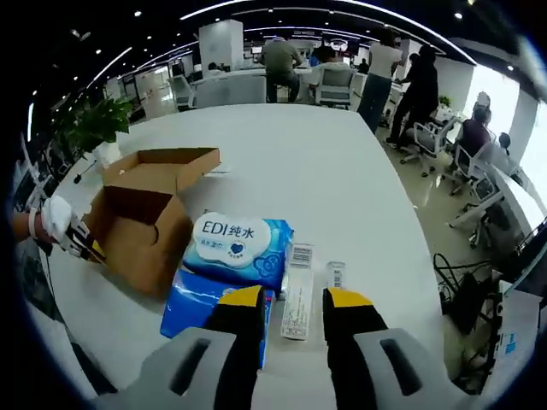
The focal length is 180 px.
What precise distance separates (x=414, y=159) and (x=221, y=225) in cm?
282.0

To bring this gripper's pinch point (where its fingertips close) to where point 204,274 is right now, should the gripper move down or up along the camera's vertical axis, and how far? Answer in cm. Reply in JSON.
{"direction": "down", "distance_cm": 3.1}

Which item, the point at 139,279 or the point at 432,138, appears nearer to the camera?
the point at 139,279

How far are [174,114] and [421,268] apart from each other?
4.270 ft

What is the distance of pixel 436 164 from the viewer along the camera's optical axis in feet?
6.640

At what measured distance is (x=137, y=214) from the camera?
300 mm

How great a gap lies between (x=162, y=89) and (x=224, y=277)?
477.1 centimetres

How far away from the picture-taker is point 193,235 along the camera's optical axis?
8.88 inches

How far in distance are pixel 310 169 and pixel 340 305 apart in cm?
37.7

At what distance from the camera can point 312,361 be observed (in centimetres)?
17.4

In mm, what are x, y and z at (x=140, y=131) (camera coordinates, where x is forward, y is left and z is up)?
(715, 828, 444)

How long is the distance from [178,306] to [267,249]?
137mm

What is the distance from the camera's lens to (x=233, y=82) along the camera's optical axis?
0.824 m

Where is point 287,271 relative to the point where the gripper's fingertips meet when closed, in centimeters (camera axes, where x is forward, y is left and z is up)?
(7.8, 0.8, -1.9)

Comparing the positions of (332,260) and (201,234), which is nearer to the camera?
(201,234)

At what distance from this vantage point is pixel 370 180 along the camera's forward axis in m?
0.409

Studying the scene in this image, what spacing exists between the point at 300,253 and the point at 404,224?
0.859 ft

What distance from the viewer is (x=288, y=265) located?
20.8 cm

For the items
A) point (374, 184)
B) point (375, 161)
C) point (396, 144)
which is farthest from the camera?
point (396, 144)

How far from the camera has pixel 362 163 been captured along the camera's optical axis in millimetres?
456

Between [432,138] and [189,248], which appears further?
[432,138]

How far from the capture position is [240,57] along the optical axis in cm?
320.6

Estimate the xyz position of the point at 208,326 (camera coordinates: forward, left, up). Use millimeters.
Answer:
(63, 34, -53)

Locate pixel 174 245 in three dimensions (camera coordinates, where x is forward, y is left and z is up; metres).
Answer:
(0.245, 0.175, -0.058)

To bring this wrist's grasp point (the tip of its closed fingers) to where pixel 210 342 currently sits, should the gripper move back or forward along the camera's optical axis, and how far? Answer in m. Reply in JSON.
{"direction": "back", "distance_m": 0.076}

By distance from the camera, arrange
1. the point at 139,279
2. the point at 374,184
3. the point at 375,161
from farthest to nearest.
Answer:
1. the point at 375,161
2. the point at 374,184
3. the point at 139,279

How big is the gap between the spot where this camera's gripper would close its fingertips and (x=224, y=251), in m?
0.121
